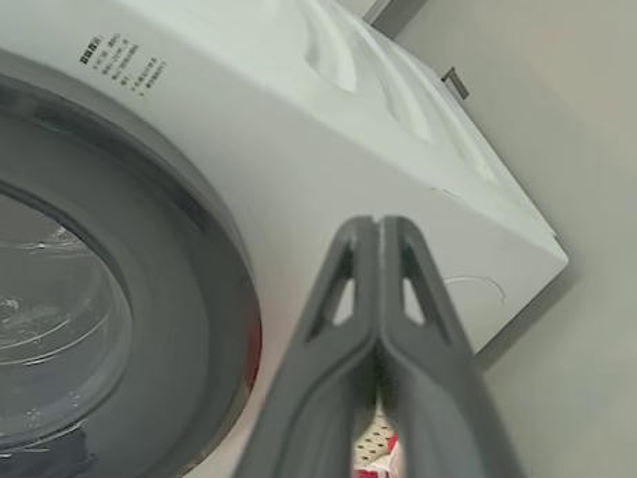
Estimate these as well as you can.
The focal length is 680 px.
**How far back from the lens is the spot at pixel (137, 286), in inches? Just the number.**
19.0

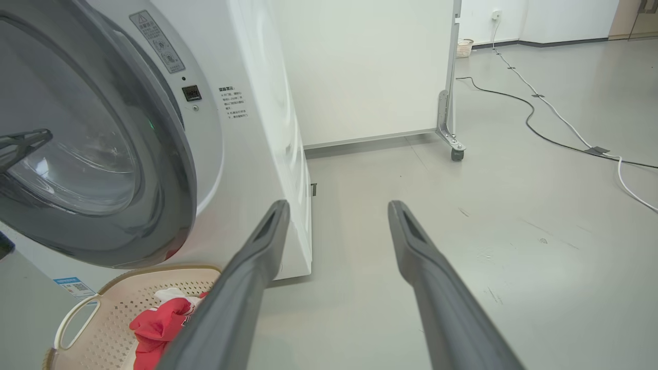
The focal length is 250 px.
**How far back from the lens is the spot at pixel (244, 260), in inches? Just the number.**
3.0

